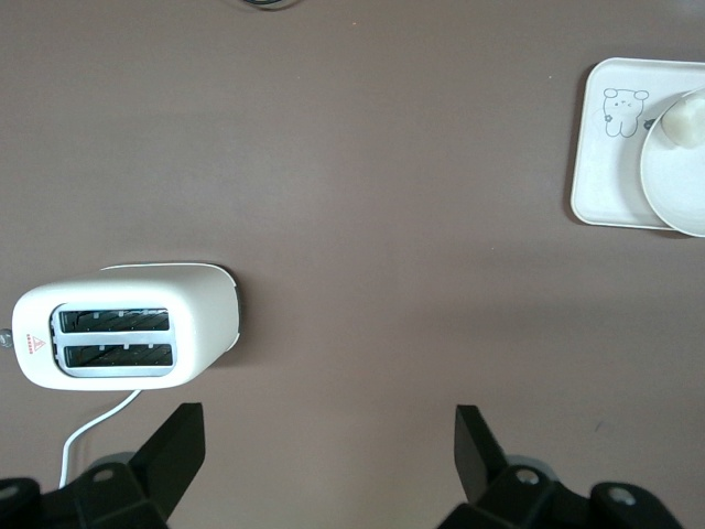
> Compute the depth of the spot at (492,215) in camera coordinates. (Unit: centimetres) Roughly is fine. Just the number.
61
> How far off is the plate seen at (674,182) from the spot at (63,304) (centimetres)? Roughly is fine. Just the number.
79
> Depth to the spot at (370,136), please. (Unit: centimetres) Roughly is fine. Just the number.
60
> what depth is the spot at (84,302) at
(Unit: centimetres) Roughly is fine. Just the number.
47
